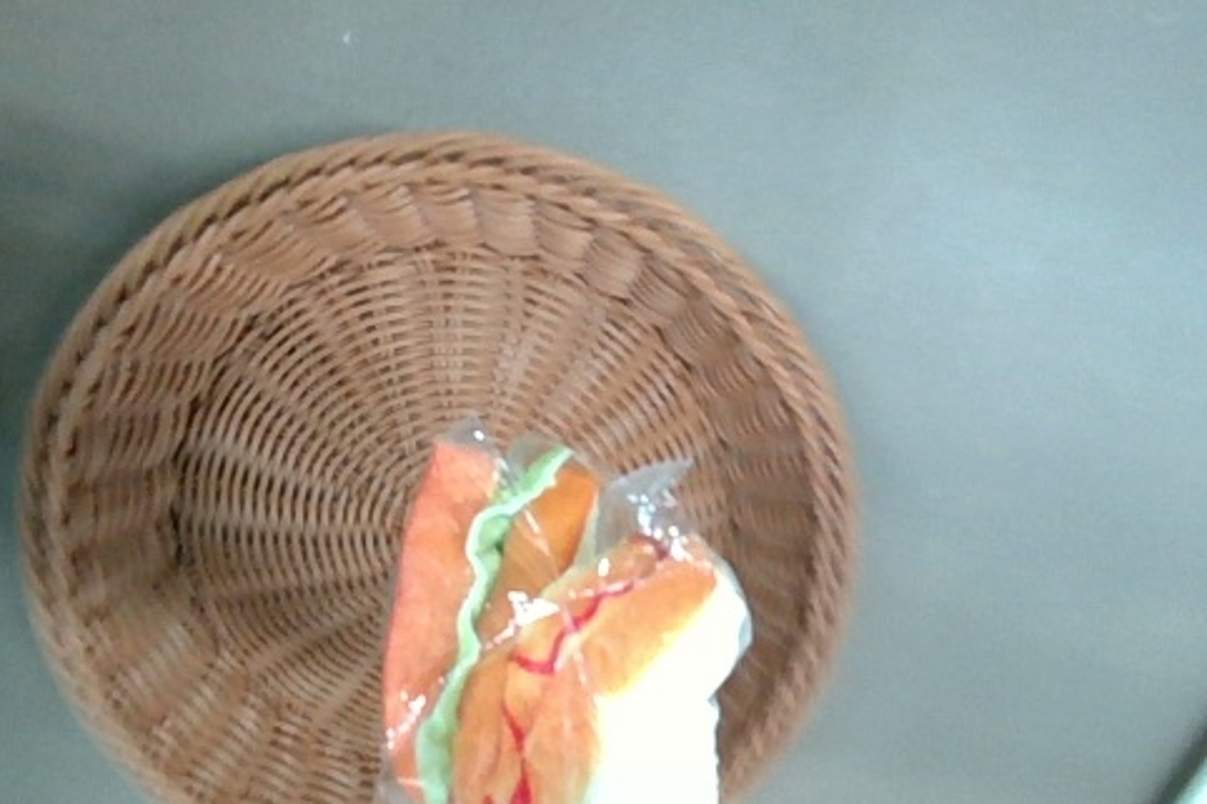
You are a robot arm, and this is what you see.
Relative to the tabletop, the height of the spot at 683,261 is 6 cm.
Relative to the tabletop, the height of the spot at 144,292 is 5 cm.
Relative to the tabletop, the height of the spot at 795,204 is 0 cm.
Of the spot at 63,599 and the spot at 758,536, the spot at 758,536 is lower.
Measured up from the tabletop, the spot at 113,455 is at 4 cm.
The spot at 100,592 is 4 cm above the tabletop.
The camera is 38 cm above the tabletop.
